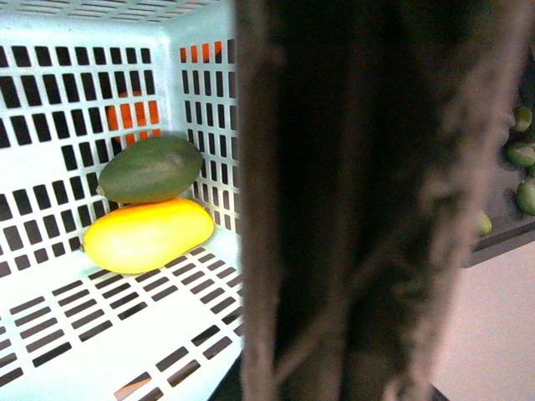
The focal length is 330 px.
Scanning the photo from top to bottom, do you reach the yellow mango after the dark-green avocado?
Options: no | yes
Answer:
yes
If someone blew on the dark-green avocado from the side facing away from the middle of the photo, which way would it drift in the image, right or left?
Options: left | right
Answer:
right
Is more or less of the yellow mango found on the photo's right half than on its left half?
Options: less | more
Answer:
less
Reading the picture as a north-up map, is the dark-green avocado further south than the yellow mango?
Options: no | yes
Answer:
no
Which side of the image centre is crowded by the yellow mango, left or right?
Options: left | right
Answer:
left
